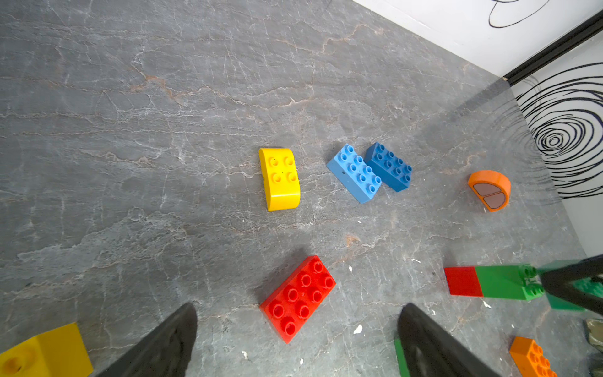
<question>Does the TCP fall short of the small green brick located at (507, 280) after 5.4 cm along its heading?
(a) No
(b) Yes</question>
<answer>(b)</answer>
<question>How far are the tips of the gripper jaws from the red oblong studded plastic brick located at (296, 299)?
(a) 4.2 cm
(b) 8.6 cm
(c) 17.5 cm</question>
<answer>(b)</answer>
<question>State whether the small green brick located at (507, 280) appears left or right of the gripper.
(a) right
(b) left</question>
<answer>(a)</answer>
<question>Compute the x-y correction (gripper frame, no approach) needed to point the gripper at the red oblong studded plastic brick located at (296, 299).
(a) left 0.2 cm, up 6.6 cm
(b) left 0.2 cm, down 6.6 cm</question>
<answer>(b)</answer>
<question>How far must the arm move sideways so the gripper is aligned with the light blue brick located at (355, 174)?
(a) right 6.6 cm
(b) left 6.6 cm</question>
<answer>(a)</answer>
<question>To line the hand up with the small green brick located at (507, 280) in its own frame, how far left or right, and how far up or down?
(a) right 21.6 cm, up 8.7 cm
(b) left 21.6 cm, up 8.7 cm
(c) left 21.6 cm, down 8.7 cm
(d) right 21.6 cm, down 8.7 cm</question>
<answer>(d)</answer>
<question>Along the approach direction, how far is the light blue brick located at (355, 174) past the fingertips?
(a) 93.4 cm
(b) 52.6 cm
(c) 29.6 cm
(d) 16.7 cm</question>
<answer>(d)</answer>
